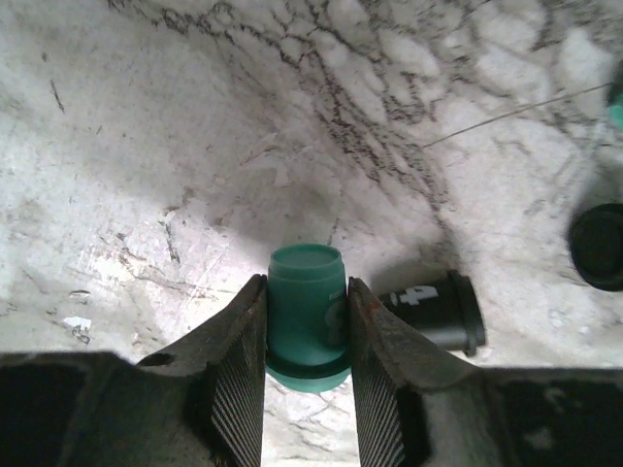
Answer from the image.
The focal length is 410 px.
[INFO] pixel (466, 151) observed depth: 16.4 centimetres
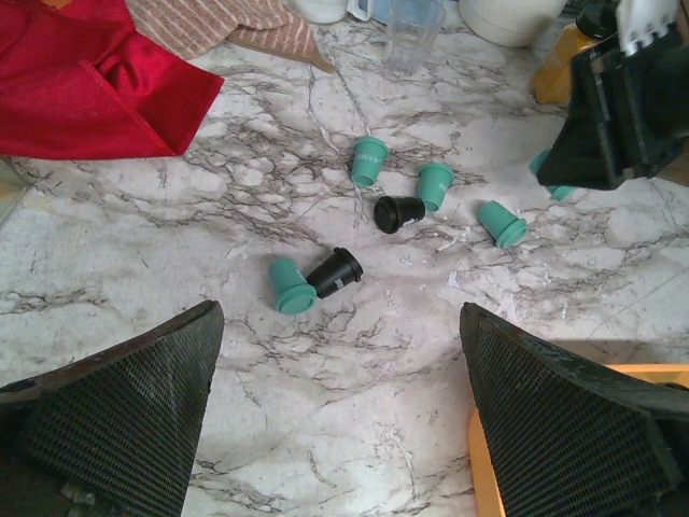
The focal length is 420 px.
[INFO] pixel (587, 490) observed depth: 7.2 centimetres
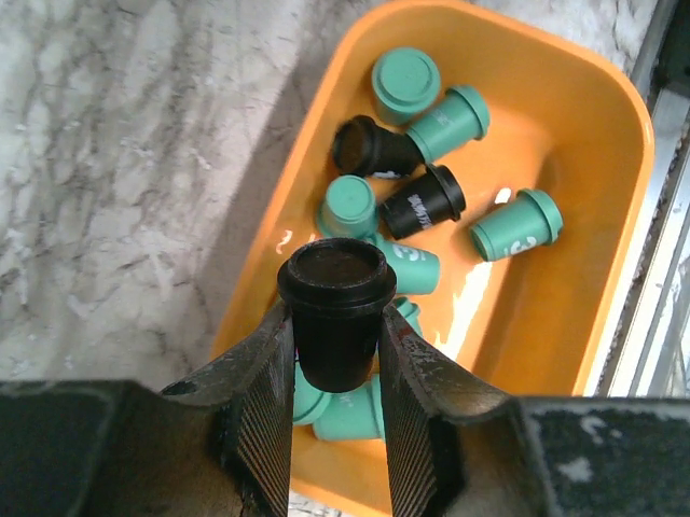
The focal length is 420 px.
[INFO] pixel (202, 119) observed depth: 26.5 centimetres
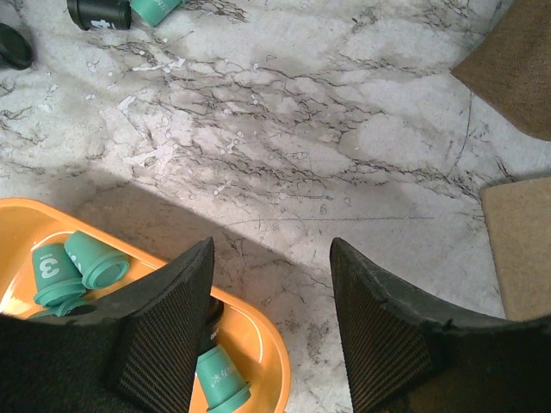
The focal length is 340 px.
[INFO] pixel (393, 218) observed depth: 28.7 centimetres
